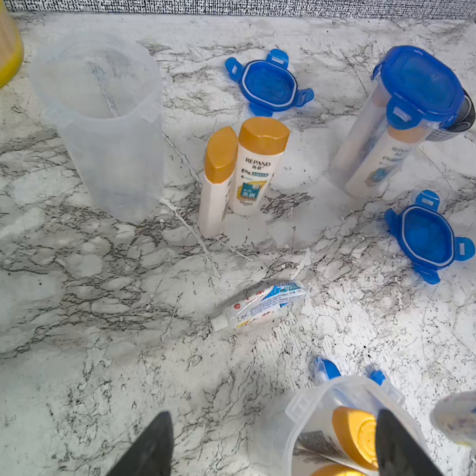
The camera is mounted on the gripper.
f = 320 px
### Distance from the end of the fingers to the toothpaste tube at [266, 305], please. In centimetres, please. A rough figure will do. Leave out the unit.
22

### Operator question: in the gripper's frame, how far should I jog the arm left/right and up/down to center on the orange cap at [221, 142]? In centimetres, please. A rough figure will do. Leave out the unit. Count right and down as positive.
-4, -4

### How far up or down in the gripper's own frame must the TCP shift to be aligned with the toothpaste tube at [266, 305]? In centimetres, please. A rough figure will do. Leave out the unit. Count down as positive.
10

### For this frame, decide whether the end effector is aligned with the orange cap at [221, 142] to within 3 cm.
no

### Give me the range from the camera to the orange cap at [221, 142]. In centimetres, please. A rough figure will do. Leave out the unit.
24

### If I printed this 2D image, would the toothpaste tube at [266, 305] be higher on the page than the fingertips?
yes

